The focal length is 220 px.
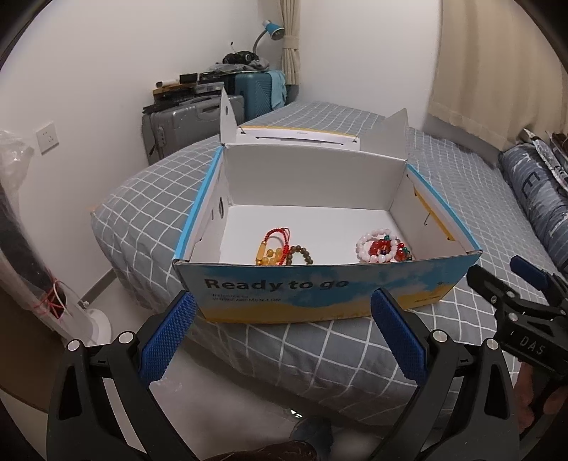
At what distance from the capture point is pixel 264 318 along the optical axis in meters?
0.230

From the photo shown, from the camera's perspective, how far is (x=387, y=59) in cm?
86.1

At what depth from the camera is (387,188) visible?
0.386 meters

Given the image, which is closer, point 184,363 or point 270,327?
point 270,327

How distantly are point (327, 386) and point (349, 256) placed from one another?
0.196m

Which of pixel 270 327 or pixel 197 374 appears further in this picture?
pixel 197 374

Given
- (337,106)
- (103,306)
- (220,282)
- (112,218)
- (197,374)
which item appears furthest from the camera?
(337,106)

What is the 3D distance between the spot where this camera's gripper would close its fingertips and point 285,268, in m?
0.033

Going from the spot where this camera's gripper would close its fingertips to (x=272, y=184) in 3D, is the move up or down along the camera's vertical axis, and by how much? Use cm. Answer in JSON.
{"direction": "up", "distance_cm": 11.9}

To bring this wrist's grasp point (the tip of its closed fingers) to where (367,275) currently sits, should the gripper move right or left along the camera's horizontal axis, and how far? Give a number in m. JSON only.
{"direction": "right", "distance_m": 0.075}

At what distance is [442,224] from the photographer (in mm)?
263

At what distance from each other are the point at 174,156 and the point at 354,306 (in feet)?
1.957

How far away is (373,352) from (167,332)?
0.234 m

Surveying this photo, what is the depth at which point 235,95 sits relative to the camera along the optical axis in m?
0.889

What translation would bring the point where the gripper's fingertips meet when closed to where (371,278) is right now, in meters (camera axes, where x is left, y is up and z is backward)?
(-0.081, -0.007, -0.053)

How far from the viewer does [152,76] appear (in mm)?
639

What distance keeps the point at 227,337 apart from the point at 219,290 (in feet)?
0.424

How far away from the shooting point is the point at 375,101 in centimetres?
107.1

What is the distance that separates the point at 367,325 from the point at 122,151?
1.027 m

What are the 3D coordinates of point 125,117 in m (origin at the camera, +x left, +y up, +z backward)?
(0.653, 0.482, -0.639)

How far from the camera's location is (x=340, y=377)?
0.220 m

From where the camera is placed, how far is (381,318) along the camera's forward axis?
98 mm

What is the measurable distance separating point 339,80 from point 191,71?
2.853 ft

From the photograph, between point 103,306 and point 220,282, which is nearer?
point 220,282

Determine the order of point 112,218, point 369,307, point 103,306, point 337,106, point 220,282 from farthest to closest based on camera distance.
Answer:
point 337,106 > point 103,306 > point 112,218 > point 369,307 > point 220,282

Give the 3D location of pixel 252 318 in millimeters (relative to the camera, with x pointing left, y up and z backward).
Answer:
(33, -96, -229)

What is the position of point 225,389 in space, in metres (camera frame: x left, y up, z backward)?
(0.195, -0.538, -0.588)
